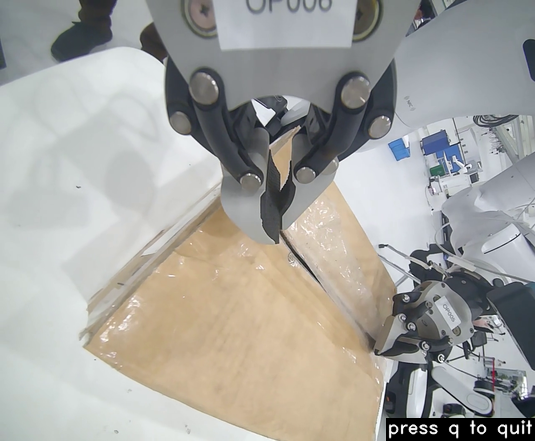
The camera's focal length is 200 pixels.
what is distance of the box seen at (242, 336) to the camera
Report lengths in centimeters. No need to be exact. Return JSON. {"result_cm": 13}
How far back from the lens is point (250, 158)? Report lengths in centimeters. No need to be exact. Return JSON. {"result_cm": 8}
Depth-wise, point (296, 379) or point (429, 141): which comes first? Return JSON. {"result": "point (296, 379)"}
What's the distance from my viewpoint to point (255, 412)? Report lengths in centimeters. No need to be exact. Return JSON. {"result_cm": 12}
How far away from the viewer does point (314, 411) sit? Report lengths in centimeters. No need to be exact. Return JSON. {"result_cm": 15}
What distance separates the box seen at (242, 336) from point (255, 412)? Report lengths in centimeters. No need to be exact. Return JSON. {"result_cm": 5}
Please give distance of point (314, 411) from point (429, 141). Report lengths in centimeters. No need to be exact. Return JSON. {"result_cm": 655}
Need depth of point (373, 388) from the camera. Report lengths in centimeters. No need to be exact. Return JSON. {"result_cm": 22}
